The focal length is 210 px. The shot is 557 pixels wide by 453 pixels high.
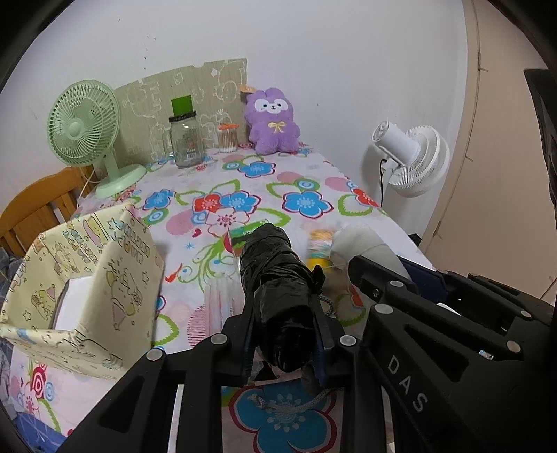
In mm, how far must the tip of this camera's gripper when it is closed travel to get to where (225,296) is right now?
104

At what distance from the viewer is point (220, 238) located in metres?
0.282

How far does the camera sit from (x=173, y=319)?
0.192 m

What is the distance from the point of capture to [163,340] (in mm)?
173

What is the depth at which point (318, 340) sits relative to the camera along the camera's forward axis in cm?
7.4

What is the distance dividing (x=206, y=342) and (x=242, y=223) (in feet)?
0.795

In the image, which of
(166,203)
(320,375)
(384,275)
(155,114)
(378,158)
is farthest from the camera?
(378,158)

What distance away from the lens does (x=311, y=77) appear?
0.521m

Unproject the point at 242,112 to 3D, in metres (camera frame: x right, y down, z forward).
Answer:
(-0.117, -0.397, 0.555)

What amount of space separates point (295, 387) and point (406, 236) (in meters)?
0.256

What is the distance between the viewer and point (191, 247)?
27.0 centimetres

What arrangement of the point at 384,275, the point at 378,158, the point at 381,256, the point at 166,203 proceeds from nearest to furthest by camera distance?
1. the point at 384,275
2. the point at 381,256
3. the point at 166,203
4. the point at 378,158

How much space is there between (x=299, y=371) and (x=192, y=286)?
14.5cm

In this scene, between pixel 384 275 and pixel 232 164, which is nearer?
pixel 384 275

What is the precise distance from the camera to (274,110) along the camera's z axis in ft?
1.590

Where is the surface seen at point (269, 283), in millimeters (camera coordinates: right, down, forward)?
(-5, 19, 101)

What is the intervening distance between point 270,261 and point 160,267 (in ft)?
0.578

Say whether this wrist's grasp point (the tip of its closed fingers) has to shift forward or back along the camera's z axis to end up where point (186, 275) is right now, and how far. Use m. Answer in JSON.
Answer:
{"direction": "forward", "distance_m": 0.104}

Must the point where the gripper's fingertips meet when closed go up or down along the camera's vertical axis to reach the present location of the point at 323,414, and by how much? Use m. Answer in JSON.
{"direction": "down", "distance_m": 0.099}

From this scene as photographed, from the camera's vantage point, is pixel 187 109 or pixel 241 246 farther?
pixel 187 109

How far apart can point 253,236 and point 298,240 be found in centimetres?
13.1

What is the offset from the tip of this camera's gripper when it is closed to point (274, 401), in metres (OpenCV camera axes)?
(-0.005, 0.091, 0.007)

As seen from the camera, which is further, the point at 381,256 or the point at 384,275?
the point at 381,256

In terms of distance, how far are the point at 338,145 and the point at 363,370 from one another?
0.788 metres

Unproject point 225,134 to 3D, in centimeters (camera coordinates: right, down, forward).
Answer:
(-14.9, -29.5, 51.4)

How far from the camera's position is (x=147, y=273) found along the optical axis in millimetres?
192

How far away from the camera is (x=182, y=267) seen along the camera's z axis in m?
0.244
